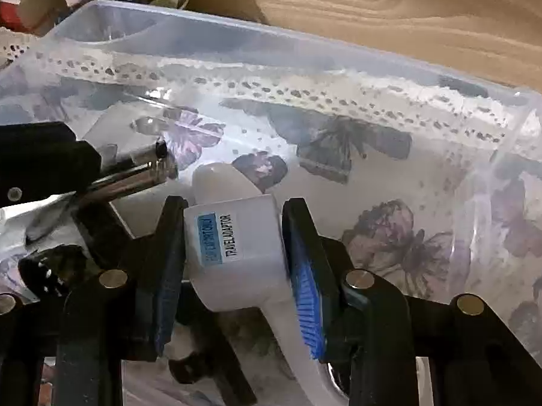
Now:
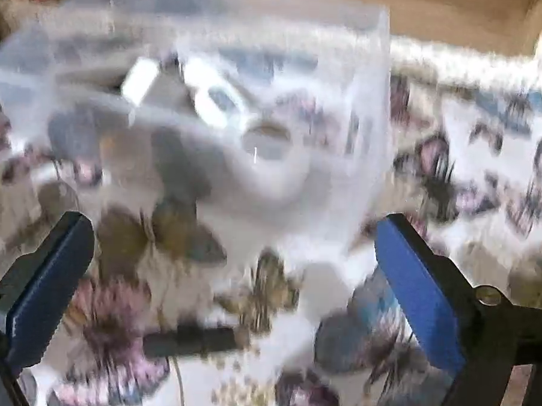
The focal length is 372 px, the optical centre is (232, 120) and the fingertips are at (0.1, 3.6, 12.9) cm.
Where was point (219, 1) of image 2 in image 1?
[266, 38]
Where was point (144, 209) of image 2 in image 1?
out of view
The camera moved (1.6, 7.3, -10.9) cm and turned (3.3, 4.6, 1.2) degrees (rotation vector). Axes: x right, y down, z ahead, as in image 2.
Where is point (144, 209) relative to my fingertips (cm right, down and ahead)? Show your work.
Match in image 1: out of view, so can't triangulate
Depth ~ 21.2 cm
Right of the camera ~ -5.2 cm
Down from the camera ~ 5.3 cm
From the fingertips = (right, down, depth) - fingertips = (-5.2, 5.3, 21.2) - (0.1, 3.6, 12.9) = (-5.3, 1.7, 8.3) cm
Between the fingers? no
